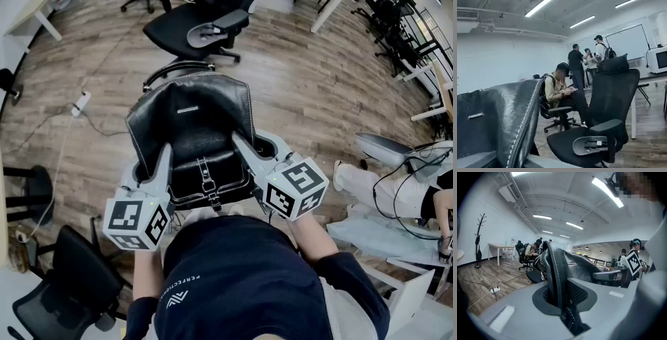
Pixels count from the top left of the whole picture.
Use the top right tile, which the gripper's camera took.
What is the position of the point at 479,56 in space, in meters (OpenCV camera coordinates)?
(-2.131, -0.819, 2.713)

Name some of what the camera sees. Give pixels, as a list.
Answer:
- chair (601, 125)

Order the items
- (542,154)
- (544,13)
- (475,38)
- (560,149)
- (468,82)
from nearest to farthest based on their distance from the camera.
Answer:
1. (560,149)
2. (542,154)
3. (468,82)
4. (475,38)
5. (544,13)

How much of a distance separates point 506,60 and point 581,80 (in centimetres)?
242.7

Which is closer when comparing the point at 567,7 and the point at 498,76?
the point at 498,76

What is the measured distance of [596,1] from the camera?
4676 mm

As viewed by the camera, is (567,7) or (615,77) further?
(567,7)

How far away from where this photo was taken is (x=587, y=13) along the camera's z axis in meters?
5.207

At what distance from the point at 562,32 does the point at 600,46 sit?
295.1 cm

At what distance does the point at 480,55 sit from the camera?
2.739 metres

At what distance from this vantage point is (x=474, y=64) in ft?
8.372

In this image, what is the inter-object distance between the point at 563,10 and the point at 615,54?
10.015 ft

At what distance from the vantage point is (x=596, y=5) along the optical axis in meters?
4.922

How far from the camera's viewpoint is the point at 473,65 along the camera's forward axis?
252.8cm

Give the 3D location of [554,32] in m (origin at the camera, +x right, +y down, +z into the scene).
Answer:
(-0.223, -2.215, 5.230)

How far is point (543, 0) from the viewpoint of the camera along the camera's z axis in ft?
8.681

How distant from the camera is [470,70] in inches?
96.80

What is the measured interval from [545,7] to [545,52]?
1744mm
